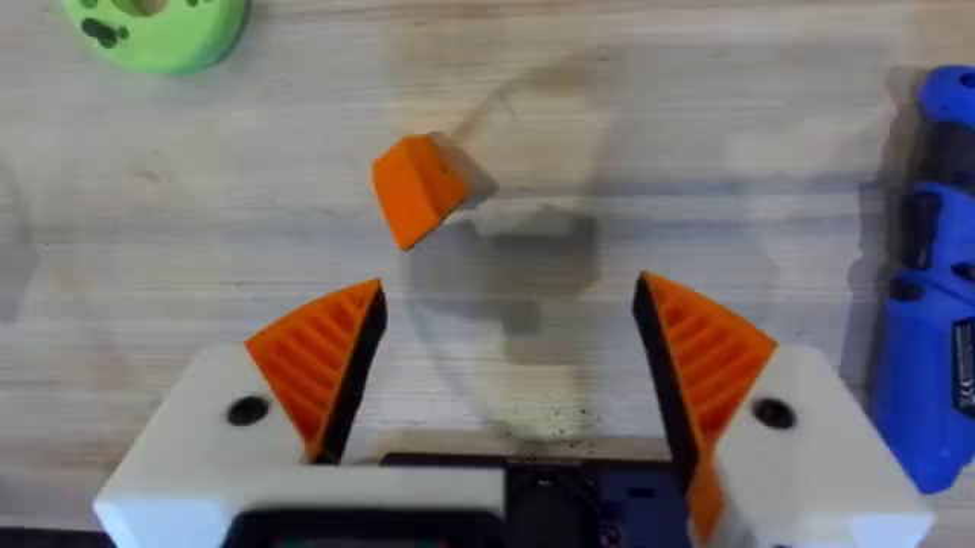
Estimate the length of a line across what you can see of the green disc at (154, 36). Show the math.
Real span: about 7.3 cm
Opposite edges: (83, 36), (236, 36)
Span in pixels = 236 - 83 = 153 px
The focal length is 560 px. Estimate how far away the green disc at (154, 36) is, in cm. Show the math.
Distance = focal length * real span / span in pixels = 560 * 7.3 / 153 = 26.7 cm
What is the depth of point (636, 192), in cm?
29.0
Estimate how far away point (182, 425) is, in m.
0.12
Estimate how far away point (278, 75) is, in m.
0.29
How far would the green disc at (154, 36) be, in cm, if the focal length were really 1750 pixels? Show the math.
Distance = focal length * real span / span in pixels = 1750 * 7.3 / 153 = 83.5 cm
